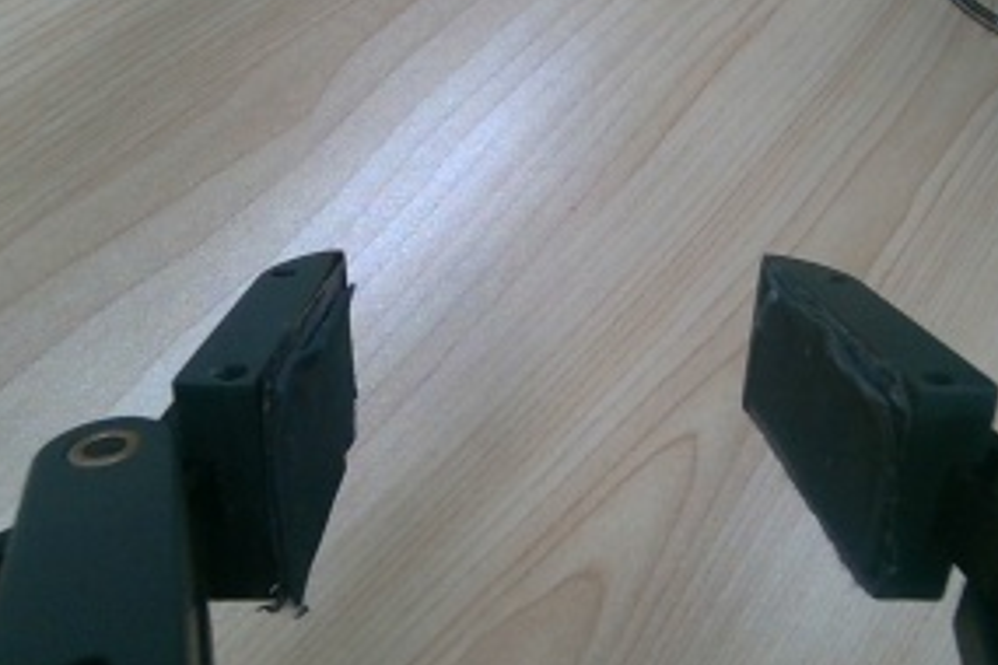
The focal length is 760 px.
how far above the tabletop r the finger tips ~6.4 cm.
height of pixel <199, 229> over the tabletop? ~0.0 cm.
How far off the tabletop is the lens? ~16.5 cm.
